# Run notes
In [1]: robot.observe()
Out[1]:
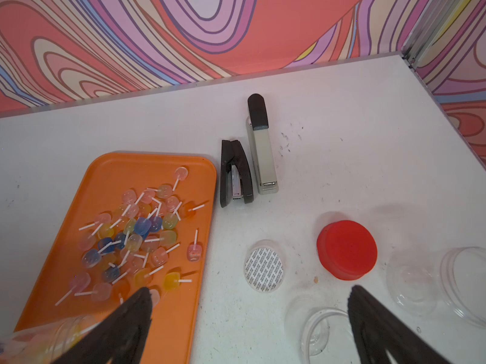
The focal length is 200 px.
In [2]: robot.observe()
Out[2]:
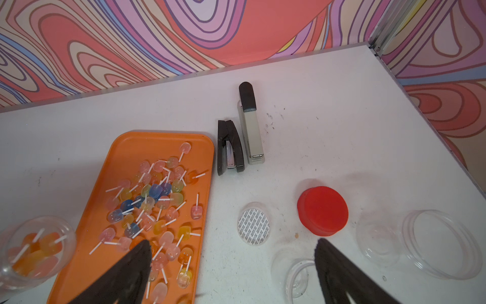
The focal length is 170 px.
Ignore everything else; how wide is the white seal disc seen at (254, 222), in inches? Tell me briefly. That'd be about 2.1 in.
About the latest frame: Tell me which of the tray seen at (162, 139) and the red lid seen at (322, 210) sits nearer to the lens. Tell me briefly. That would be the red lid.
